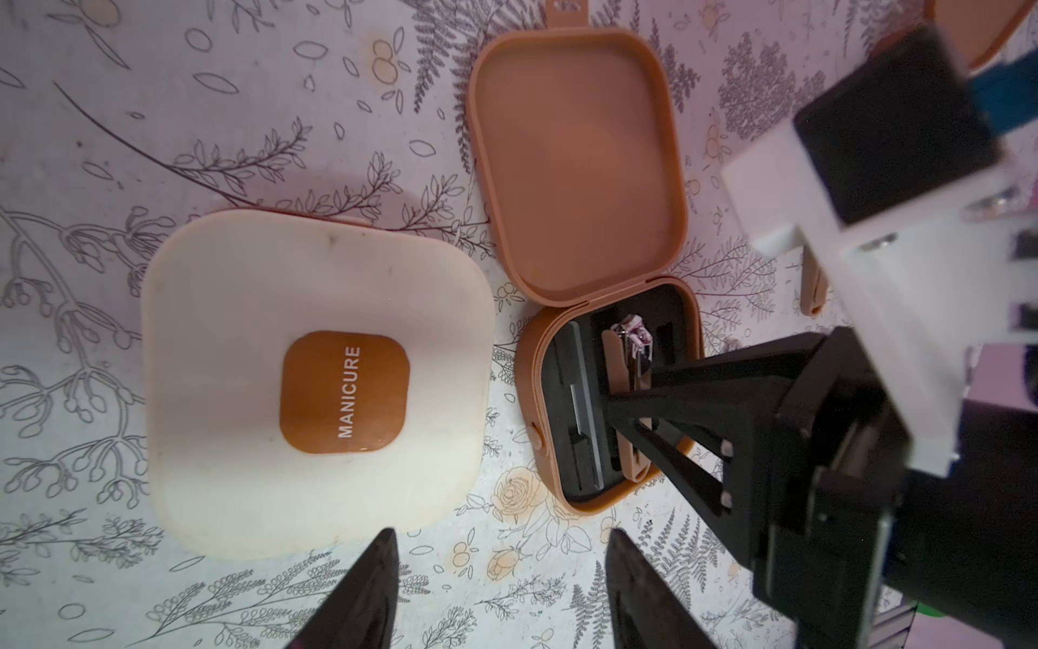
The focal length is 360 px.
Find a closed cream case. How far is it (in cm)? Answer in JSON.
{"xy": [315, 386], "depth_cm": 11.7}
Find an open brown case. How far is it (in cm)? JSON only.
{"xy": [563, 426], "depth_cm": 17.4}
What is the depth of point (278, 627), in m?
0.15
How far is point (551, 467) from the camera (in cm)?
17.1
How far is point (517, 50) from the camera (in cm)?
15.1
